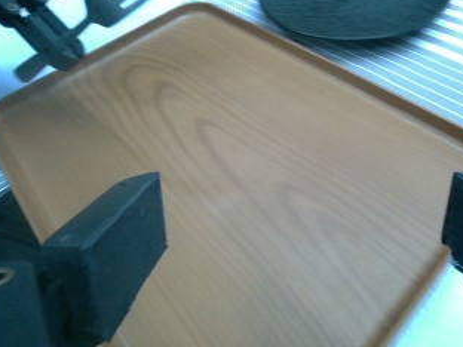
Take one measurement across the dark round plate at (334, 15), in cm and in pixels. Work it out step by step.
Actual size ≈ 16.9 cm
Edges: (267, 15), (435, 15)
Size in pixels = 435 − 267 = 168 px
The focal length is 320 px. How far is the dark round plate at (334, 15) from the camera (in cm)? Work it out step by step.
Depth = focal length × actual size ÷ size in pixels = 320 × 16.9 ÷ 168 = 32.2 cm
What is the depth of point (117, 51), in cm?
35.3
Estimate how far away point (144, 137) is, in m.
0.27
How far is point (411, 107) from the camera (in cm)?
25.3
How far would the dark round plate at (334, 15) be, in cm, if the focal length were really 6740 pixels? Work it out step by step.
Depth = focal length × actual size ÷ size in pixels = 6740 × 16.9 ÷ 168 = 678.0 cm
